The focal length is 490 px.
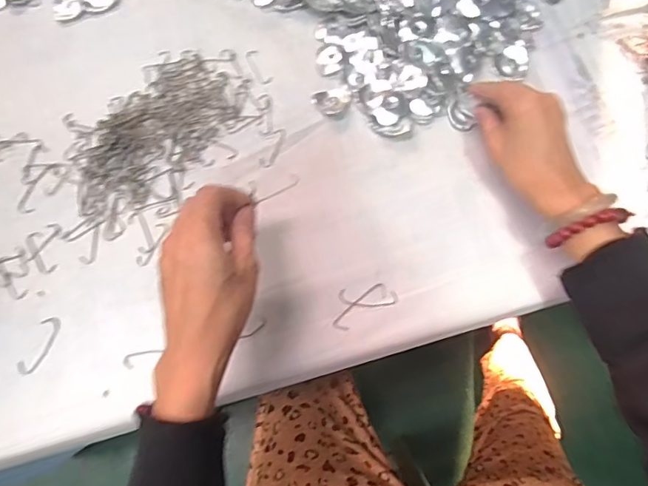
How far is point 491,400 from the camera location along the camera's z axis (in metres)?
0.77

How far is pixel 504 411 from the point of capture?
28.17 inches

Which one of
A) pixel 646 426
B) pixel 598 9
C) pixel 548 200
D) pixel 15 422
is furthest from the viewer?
pixel 598 9

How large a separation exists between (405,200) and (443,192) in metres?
0.04

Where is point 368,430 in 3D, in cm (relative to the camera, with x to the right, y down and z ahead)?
(5.2, 21.8, 58.5)

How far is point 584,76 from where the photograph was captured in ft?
1.58

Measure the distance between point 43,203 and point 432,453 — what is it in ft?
2.90

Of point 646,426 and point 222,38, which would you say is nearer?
point 646,426

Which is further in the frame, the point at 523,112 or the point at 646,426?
the point at 523,112

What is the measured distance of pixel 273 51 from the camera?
0.51 meters

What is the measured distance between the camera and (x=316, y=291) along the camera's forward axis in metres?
0.44

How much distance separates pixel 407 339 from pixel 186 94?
0.32m

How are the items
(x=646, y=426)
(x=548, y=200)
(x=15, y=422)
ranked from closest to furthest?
(x=646, y=426)
(x=548, y=200)
(x=15, y=422)

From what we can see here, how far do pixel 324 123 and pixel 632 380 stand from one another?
33.1cm

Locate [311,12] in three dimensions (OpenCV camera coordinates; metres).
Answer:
(-0.013, -0.247, 0.517)

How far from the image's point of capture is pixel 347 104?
0.47 m

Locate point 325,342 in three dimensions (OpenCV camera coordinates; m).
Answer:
(0.002, 0.085, 0.427)

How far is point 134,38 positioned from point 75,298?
275mm

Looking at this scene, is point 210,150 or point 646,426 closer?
point 646,426

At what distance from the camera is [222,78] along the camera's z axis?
1.639 ft

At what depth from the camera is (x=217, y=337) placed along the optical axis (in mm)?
313

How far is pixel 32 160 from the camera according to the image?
1.591 ft

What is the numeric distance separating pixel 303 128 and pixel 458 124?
0.15 meters
